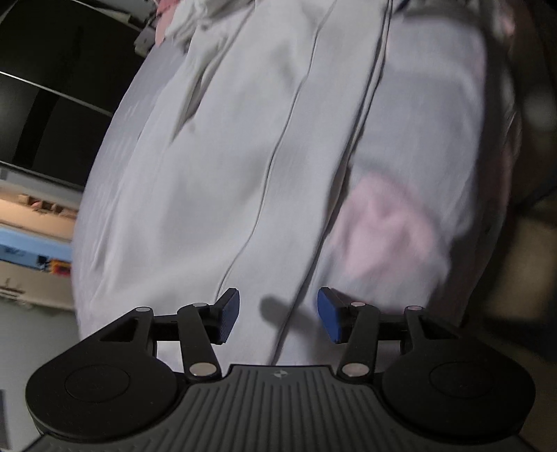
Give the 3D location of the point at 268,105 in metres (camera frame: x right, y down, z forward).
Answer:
(-0.010, -0.113, 0.213)

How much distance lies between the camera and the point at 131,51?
5.543ft

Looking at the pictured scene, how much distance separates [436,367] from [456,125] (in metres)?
0.137

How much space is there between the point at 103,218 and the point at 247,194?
569 millimetres

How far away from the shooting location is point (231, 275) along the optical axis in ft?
0.622

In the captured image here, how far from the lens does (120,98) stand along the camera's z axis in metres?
1.838

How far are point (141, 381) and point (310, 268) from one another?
11.8cm

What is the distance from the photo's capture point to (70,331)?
1.368 meters

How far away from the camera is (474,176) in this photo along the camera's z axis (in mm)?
112

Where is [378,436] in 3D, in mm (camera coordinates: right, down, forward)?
(20, 42, 37)

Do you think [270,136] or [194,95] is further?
[194,95]

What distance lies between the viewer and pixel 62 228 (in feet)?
8.910

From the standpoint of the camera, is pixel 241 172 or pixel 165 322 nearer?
pixel 165 322

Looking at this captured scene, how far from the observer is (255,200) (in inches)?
7.64

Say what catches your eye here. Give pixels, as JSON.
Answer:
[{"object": "bed", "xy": [115, 146]}]

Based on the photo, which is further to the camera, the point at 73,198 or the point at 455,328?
the point at 73,198

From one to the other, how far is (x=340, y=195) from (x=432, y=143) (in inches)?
2.61

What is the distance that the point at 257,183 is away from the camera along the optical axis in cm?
19.6
